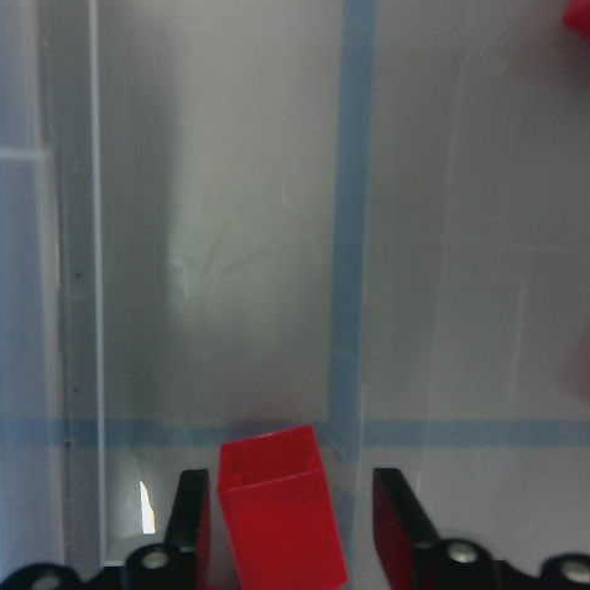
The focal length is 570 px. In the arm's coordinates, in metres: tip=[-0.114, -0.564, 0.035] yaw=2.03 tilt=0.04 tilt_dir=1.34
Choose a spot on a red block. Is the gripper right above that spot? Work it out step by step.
Red block: pixel (280, 508)
Spot straight below the gripper: (289, 496)
Gap right in the image ≈ -0.003 m
Gap up in the image ≈ -0.003 m
Image right, in the arm's axes = (cos(yaw), sin(yaw)) = (cos(2.03), sin(2.03)) = (-0.443, 0.896)
Image up, in the arm's axes = (-sin(yaw), cos(yaw)) = (-0.896, -0.443)
Move = gap right · image right + gap up · image up = -0.003 · (-0.443, 0.896) + (-0.003) · (-0.896, -0.443) = (0.004, -0.001) m
Target = tip + move = (-0.114, -0.564) + (0.004, -0.001) = (-0.110, -0.565) m
Length of the move = √(0.004² + (-0.001)²) = 0.004 m
Lined up (within 0.02 m)? 0.004 < 0.02, so yes
